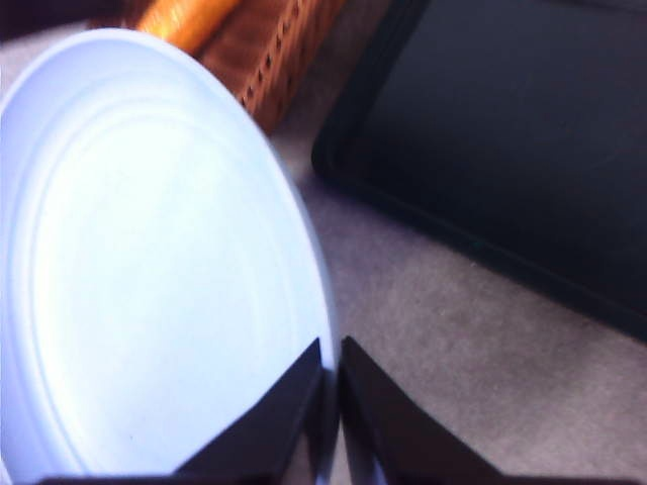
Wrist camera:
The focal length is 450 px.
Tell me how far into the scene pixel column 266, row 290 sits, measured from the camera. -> 151 mm
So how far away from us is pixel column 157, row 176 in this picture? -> 178 mm
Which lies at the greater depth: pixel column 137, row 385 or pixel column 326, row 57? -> pixel column 326, row 57
